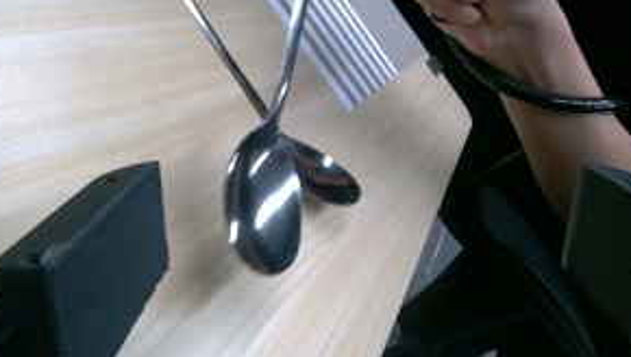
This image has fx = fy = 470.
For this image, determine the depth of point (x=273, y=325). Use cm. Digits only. 18.1
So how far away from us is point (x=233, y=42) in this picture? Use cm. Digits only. 25.8
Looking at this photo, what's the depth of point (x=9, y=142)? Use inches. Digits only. 5.5
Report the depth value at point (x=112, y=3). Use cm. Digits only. 20.1
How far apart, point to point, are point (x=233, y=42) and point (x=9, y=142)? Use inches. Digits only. 5.6
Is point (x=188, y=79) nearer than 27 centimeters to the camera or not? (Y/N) Y.
